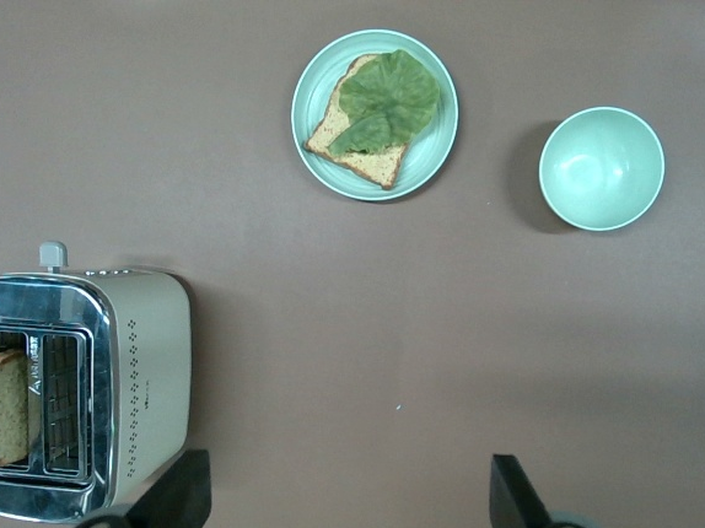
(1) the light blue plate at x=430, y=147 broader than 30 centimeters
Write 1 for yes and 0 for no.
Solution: 0
